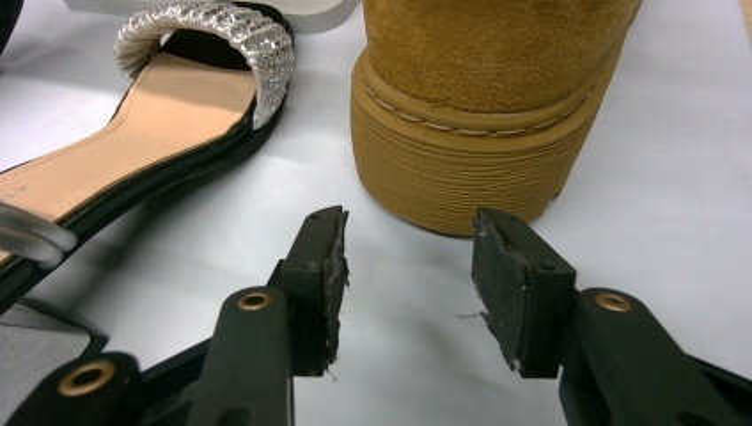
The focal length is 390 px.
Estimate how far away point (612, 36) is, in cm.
10.5
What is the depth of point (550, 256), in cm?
7.2
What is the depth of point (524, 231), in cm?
8.2
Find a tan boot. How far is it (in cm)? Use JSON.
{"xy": [481, 73], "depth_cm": 9.9}
